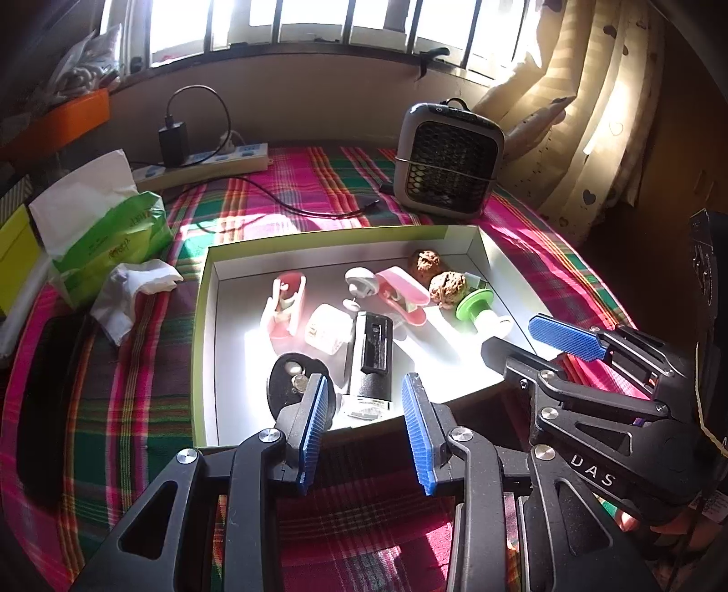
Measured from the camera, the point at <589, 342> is 12.7 cm away.
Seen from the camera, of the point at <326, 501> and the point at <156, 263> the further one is the point at <156, 263>.
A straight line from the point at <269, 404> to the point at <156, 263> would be 17.7 cm long.
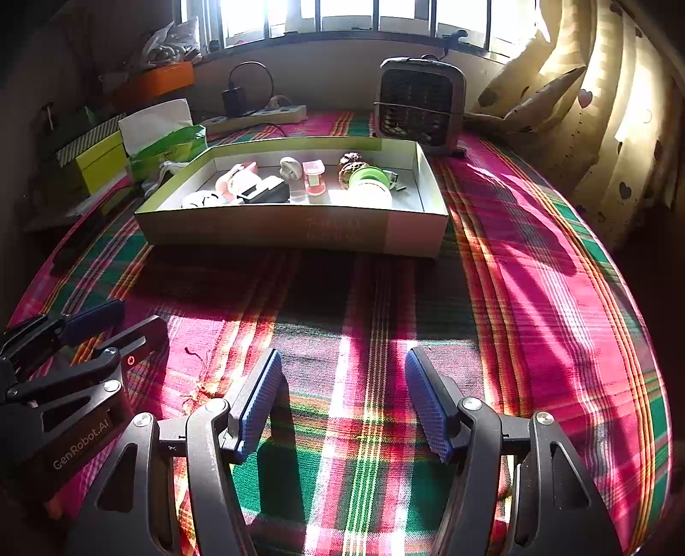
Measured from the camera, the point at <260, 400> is 8.5 cm away.
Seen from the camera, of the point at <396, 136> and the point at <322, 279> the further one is the point at <396, 136>.
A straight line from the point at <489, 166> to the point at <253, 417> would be 39.0 cm long.
